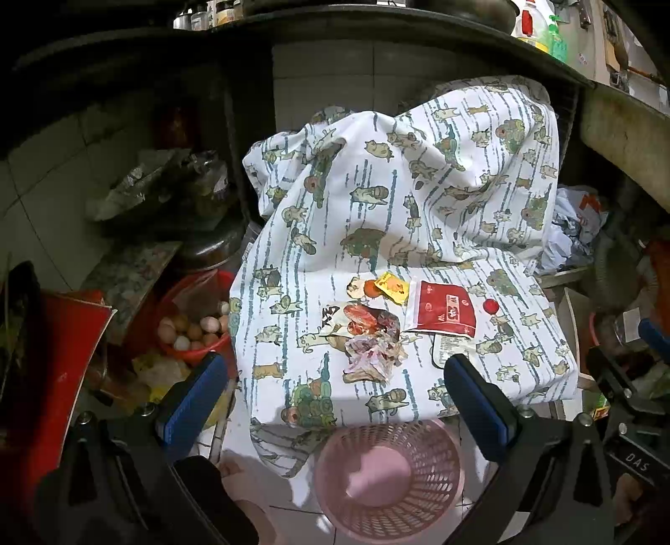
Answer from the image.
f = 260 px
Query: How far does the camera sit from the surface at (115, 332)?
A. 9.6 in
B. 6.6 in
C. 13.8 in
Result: C
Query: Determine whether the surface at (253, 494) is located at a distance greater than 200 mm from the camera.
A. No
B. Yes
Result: B
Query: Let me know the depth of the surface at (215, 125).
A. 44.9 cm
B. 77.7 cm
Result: A
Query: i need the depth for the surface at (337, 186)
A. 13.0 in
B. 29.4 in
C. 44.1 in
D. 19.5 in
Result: A
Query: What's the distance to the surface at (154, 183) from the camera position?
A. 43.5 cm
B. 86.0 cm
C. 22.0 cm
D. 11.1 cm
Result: A
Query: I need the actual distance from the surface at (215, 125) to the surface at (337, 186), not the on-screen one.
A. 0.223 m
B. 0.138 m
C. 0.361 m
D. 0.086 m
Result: C
